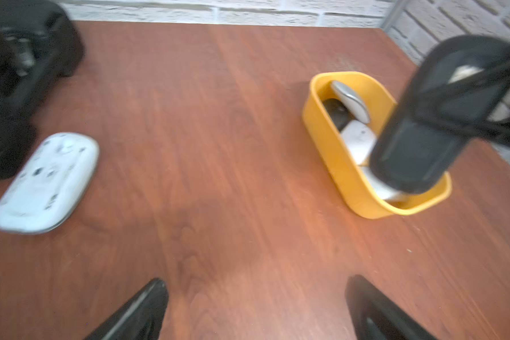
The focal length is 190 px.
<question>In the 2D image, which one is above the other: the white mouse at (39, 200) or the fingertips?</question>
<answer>The white mouse at (39, 200).</answer>
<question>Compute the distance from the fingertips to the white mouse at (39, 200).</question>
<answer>242 millimeters.</answer>
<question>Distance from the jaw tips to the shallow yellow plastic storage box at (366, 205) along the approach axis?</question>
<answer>158 millimeters.</answer>
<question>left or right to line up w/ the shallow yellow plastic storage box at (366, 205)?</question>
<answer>Right.</answer>
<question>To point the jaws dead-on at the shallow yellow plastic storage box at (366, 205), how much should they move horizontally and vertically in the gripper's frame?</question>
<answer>150 millimeters right, 72 millimeters down.</answer>
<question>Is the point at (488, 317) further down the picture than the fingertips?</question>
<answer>Yes.</answer>
